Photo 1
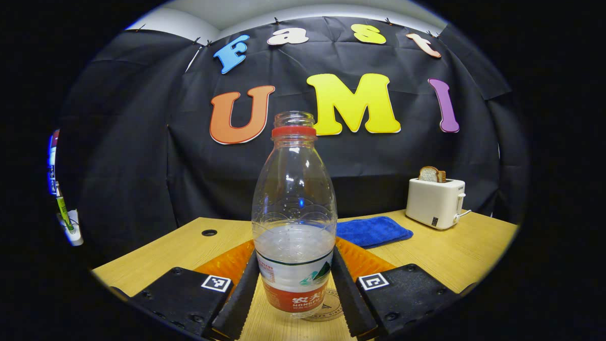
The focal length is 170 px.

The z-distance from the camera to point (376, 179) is five hundred twelve millimetres.
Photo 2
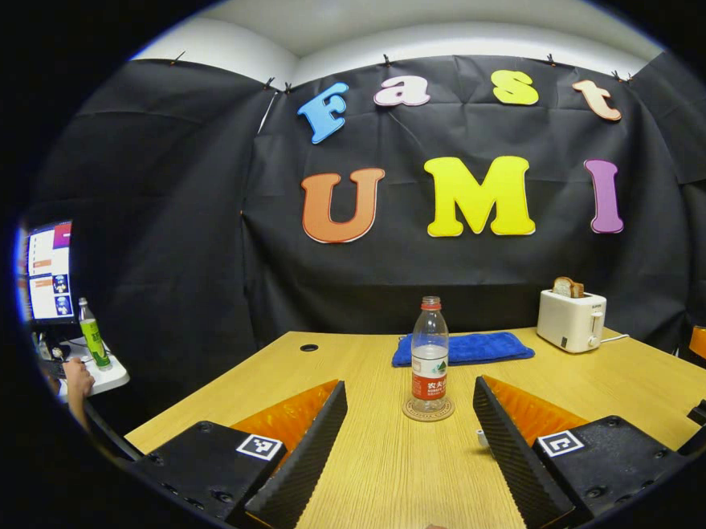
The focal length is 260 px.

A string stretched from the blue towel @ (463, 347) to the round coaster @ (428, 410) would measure two hundred sixty-two millimetres.
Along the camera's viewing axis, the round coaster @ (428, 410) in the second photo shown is three hundred thirty millimetres out.
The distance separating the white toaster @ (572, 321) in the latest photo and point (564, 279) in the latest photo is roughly one hundred fifty-one millimetres.
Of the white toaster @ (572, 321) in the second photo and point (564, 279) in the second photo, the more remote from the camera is point (564, 279) in the second photo.
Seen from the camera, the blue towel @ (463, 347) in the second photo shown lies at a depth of five hundred forty-two millimetres.
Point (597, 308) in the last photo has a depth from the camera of three hundred eighty millimetres.
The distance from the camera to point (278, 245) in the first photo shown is eighty-two millimetres.
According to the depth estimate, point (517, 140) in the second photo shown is six hundred twenty-four millimetres from the camera.
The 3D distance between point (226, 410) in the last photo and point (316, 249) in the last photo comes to six hundred five millimetres.
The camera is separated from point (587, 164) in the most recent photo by four hundred ninety-six millimetres.
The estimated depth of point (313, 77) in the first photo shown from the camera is five hundred thirty-three millimetres.
